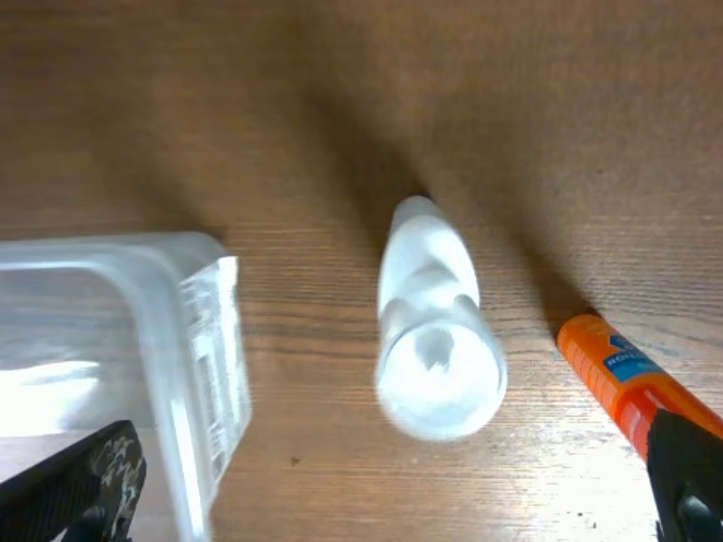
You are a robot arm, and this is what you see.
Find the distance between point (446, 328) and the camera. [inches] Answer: 5.0 in.
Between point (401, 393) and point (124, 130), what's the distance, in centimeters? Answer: Estimated: 19.7 cm.
